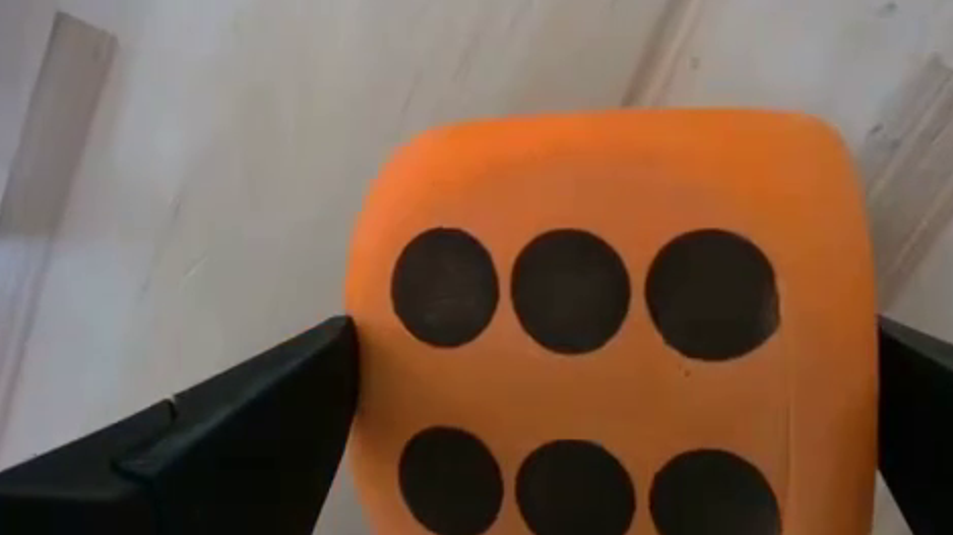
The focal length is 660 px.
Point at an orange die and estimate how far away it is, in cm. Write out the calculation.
Pixel: (606, 340)
Edges: (362, 347), (874, 347)
Span in pixels = 874 - 362 = 512 px
Physical span ~ 7.3 cm
Depth = focal length * physical span / span in pixels = 660 * 7.3 / 512 = 9.4 cm
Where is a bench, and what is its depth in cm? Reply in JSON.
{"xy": [194, 121], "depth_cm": 17.9}
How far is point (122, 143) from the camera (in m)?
0.184
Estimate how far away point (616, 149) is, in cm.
9.3
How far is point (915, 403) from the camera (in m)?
0.088
